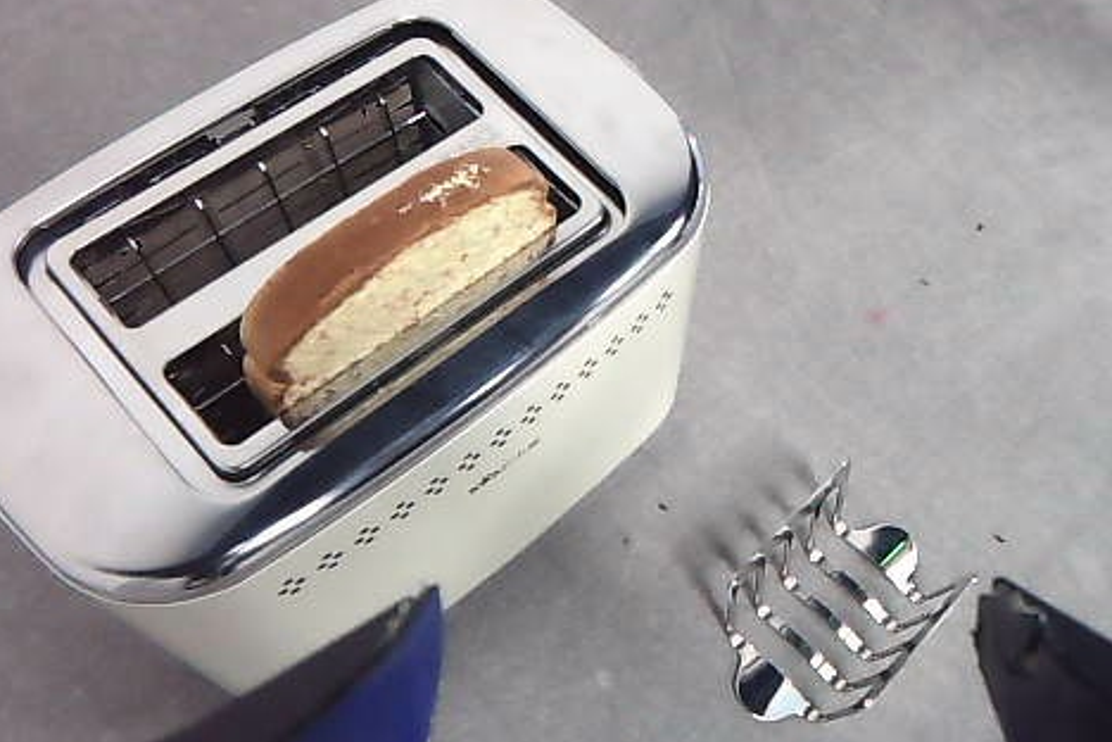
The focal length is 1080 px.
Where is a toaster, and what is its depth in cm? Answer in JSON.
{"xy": [238, 536], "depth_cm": 31.6}
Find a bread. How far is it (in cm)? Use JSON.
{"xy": [397, 269], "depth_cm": 30.9}
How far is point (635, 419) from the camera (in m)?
0.479
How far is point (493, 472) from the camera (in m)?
0.389
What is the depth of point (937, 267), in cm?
60.0
